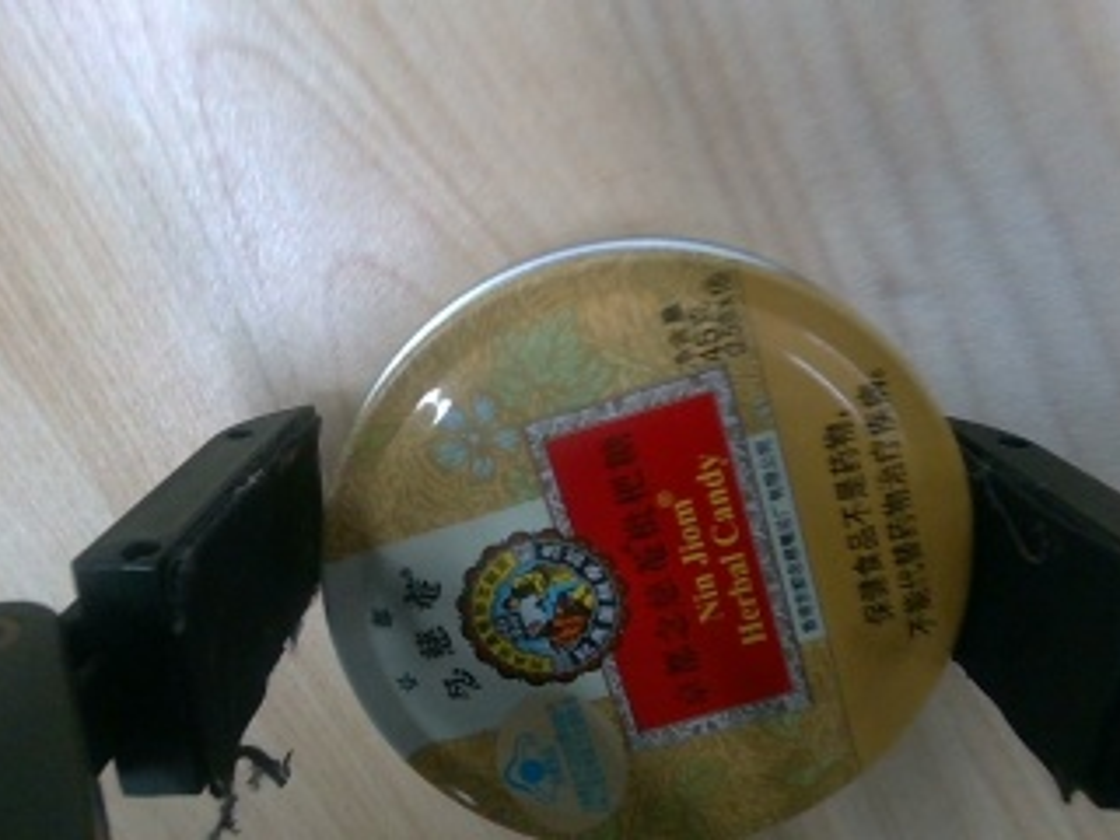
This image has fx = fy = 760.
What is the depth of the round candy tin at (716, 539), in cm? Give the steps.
Real size ≈ 6.3 cm
Endpoints: (330, 539), (967, 539)
Size in pixels = 967 - 330 = 637 px
Distance from the camera = focal length * real size / size in pixels = 760 * 6.3 / 637 = 7.5 cm
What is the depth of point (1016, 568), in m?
0.073
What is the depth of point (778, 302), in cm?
7.6
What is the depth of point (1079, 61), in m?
0.092
